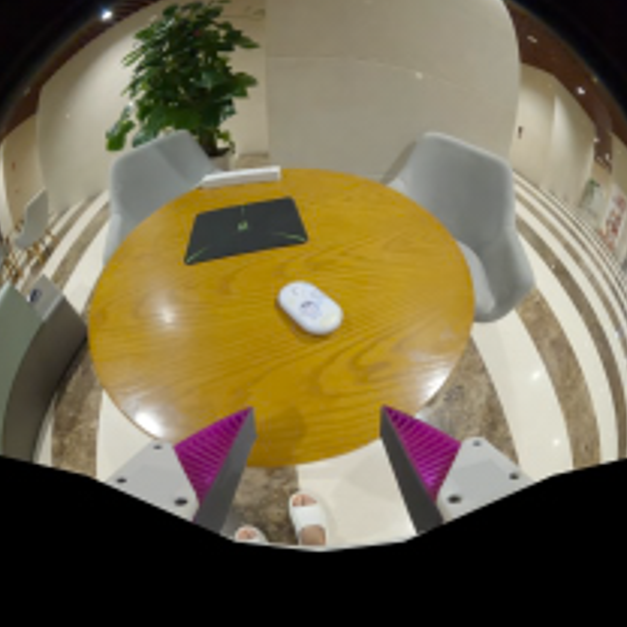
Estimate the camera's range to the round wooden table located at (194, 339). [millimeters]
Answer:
359 mm
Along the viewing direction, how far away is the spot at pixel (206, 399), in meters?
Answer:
0.303 m
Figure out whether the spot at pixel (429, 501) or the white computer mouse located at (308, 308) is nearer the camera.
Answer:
the spot at pixel (429, 501)
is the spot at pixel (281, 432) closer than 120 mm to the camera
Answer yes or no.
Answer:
no
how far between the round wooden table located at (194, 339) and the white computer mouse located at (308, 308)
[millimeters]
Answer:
174 mm
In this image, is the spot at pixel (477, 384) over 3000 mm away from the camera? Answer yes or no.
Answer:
no
